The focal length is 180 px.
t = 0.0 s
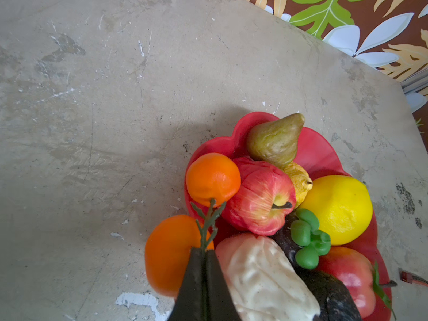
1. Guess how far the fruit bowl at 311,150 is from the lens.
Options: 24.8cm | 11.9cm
24.8cm
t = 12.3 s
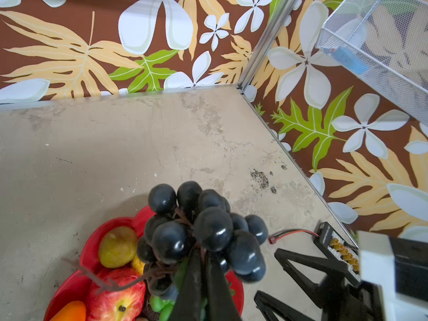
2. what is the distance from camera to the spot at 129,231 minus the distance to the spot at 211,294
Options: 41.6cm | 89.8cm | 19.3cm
19.3cm
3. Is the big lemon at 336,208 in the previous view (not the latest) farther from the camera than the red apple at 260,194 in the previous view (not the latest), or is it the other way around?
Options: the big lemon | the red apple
the big lemon
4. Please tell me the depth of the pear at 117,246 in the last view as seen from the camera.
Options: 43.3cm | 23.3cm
23.3cm
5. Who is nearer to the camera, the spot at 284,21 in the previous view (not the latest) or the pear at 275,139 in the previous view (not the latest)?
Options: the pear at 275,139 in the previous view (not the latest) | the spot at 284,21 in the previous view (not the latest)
the pear at 275,139 in the previous view (not the latest)
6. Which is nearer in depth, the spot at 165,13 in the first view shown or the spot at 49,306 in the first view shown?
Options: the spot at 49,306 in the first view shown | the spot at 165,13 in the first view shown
the spot at 49,306 in the first view shown
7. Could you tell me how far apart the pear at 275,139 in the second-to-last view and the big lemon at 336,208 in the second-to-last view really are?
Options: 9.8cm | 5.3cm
9.8cm
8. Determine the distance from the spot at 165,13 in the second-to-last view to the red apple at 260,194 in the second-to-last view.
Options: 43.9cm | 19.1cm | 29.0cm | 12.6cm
29.0cm
